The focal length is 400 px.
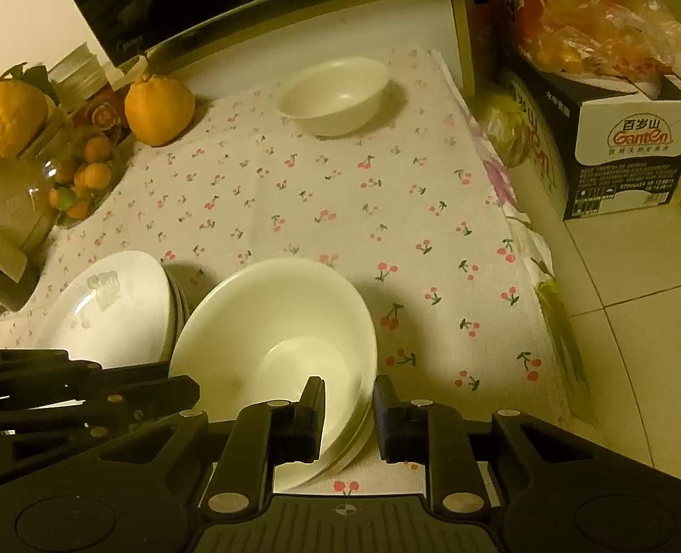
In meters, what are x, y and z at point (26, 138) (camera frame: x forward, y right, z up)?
(0.345, -0.371, 0.166)

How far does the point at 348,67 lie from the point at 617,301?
1.651 feet

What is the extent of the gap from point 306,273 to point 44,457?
0.13 meters

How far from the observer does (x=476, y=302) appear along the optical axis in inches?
9.24

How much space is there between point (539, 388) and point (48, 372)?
0.840 ft

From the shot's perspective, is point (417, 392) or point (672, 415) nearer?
point (417, 392)

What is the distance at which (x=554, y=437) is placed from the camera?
0.07 m

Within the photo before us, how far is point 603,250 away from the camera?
559 mm

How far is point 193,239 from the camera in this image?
1.141 ft

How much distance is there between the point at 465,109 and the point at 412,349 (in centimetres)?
26.4

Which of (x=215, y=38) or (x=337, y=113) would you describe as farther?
(x=215, y=38)

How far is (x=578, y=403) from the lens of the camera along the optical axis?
0.594ft

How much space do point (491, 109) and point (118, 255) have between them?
0.64 meters

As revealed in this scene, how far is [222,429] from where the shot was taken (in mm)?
87

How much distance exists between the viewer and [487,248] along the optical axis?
0.824 feet

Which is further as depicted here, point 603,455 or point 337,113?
point 337,113

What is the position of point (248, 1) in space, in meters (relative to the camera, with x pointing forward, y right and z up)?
(0.383, -0.109, 0.325)

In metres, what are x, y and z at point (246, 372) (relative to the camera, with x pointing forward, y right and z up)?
(0.201, -0.049, -0.050)

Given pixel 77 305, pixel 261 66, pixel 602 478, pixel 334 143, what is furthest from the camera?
pixel 261 66

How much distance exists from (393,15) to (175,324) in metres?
0.46

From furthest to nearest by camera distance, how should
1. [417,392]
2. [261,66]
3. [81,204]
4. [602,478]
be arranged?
[261,66], [81,204], [417,392], [602,478]

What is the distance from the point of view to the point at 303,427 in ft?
0.31

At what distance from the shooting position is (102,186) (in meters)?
0.44
